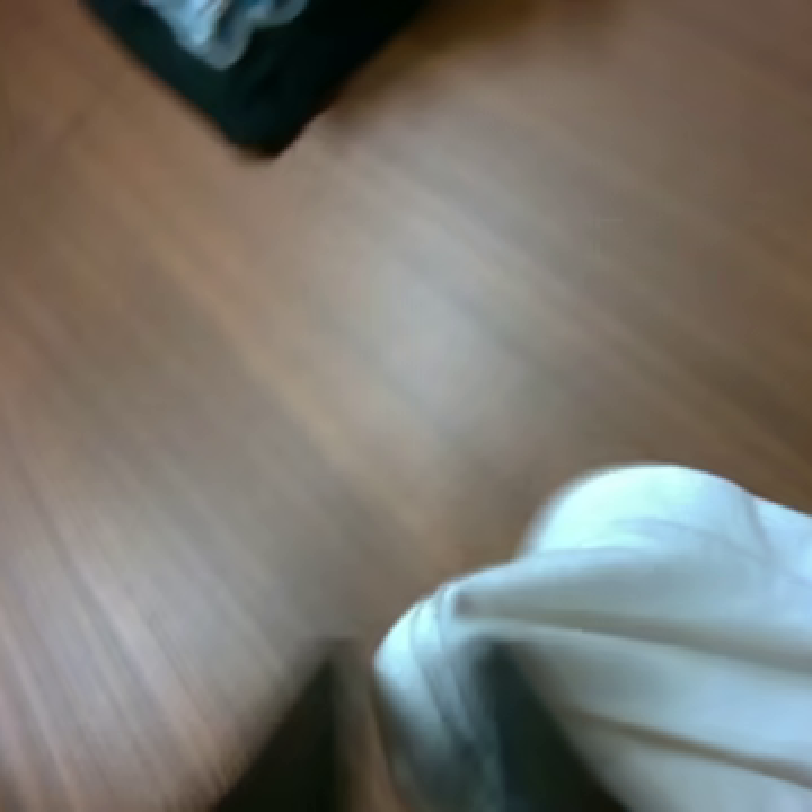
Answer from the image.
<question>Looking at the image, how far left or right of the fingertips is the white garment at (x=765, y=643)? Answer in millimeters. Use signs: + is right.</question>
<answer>+118</answer>
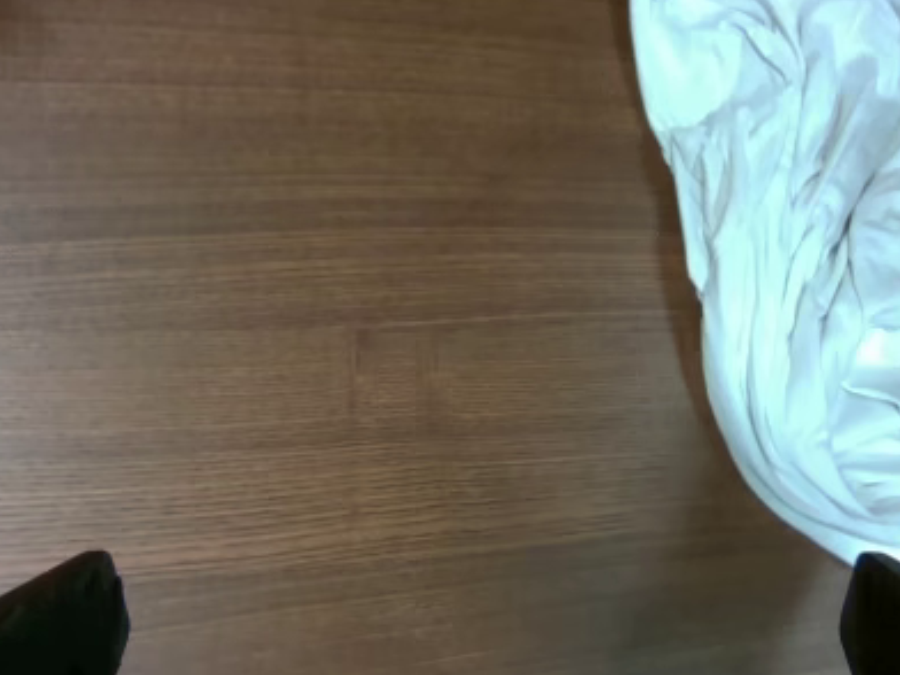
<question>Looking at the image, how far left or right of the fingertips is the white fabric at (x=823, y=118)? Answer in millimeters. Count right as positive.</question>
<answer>+182</answer>
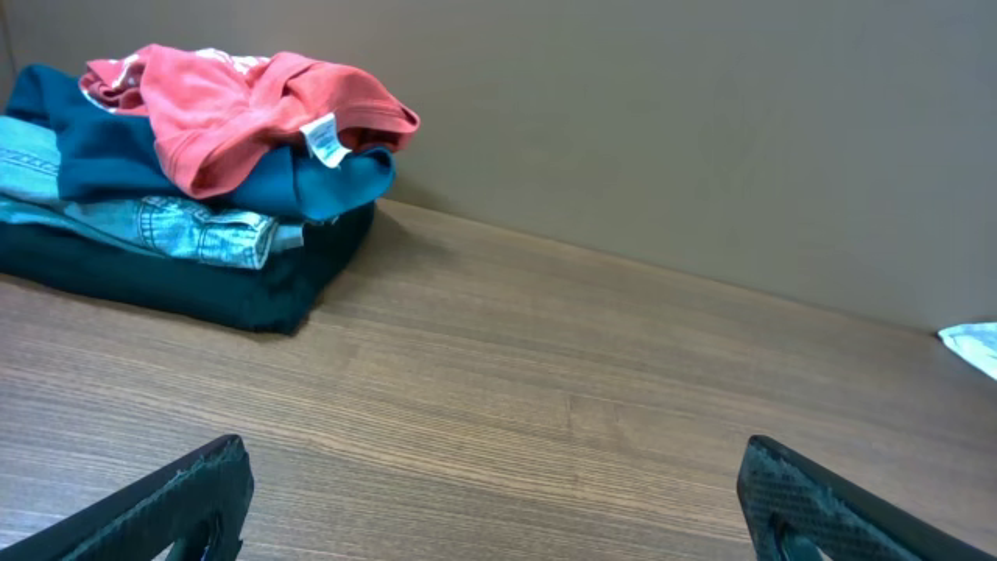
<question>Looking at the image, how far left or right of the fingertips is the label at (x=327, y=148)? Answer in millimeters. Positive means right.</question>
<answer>-135</answer>
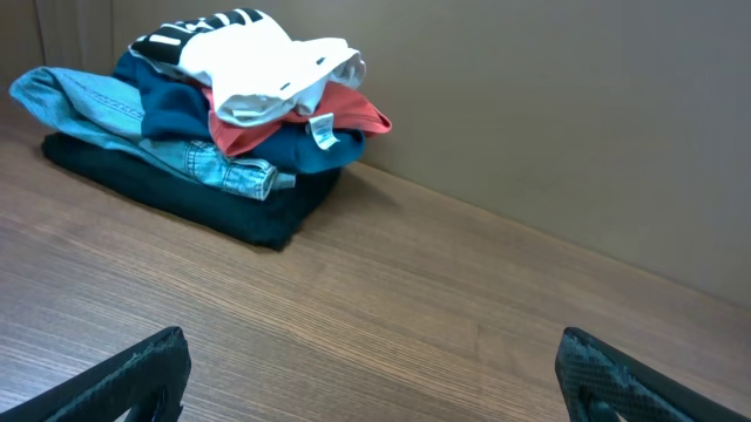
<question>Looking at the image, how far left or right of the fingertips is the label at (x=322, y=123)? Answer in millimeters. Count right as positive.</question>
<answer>-59</answer>
